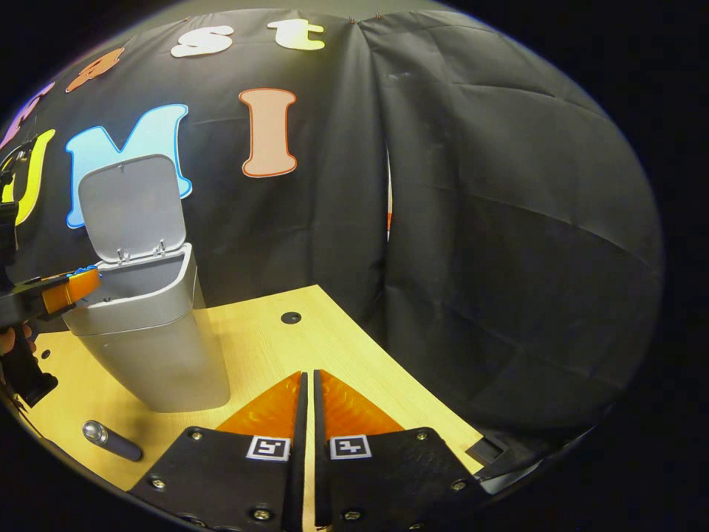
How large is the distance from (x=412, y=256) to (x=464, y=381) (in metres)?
0.450

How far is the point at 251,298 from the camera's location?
0.672 meters

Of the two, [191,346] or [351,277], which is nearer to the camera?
[191,346]

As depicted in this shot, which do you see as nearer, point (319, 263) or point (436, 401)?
point (436, 401)

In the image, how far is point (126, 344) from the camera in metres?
0.171

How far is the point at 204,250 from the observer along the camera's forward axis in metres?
0.519

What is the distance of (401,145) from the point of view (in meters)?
0.536

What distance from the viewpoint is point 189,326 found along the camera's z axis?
0.757 ft

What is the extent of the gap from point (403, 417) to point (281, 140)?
29.31 inches

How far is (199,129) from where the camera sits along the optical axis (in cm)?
37.4

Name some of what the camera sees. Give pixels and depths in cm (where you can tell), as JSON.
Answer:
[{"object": "bench", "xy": [279, 348], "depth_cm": 48.1}, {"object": "pop can", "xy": [111, 441]}]

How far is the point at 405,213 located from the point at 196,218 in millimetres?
538

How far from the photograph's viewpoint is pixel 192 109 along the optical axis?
33.7 centimetres

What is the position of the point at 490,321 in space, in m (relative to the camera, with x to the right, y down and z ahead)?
(0.335, 0.143, 0.490)

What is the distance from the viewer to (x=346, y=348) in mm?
496

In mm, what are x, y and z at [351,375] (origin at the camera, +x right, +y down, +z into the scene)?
(2, 241, 415)

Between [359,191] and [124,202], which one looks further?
[359,191]

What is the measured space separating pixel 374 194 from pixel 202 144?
1.586 feet
